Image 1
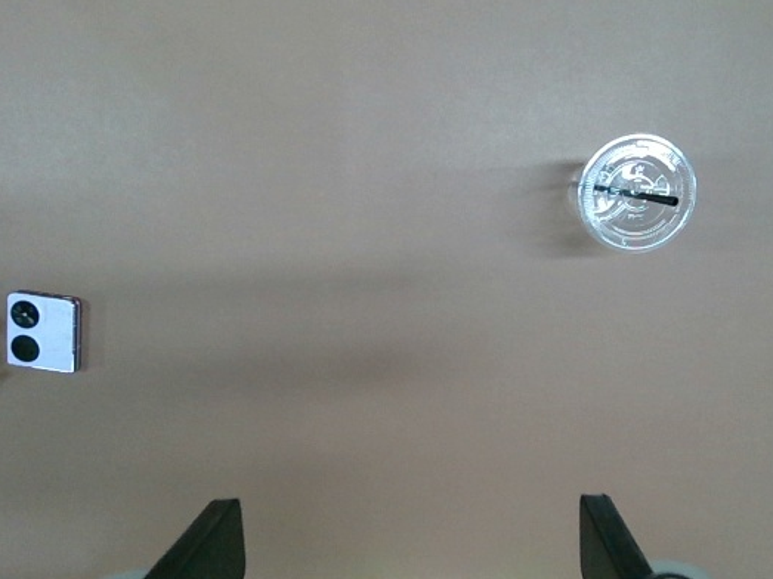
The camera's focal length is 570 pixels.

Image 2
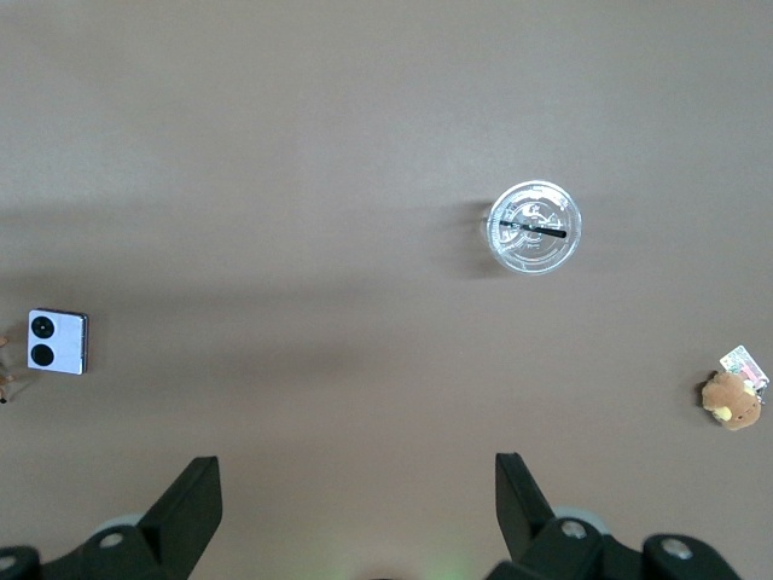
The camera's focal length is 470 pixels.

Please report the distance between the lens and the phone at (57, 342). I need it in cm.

Approximately 64.5 cm.

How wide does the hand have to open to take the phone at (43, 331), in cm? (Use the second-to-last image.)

Somewhere near 8.4 cm.

